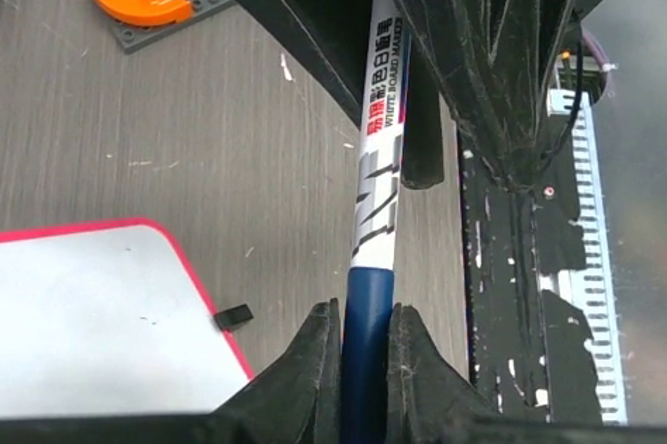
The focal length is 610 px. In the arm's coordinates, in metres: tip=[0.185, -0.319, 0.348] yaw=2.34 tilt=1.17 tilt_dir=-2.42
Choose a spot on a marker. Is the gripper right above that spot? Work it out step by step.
Marker: at (384, 96)
Spot straight below the gripper: (359, 316)
Offset right in the picture ≈ 0.003 m
Offset up in the picture ≈ 0.049 m
Picture right, in the arm's axes = (cos(yaw), sin(yaw)) = (cos(2.34), sin(2.34)) = (-0.696, 0.718)
Picture up, in the arm's axes = (-sin(yaw), cos(yaw)) = (-0.718, -0.696)
Move = offset right * picture right + offset up * picture up = 0.003 * (-0.696, 0.718) + 0.049 * (-0.718, -0.696) = (-0.037, -0.032) m
New position = tip + move = (0.185, -0.319) + (-0.037, -0.032) = (0.148, -0.351) m
Length of the move = sqrt((-0.037)^2 + (-0.032)^2) = 0.049 m
Lined up (within 0.02 m)? 0.049 >= 0.02, so no
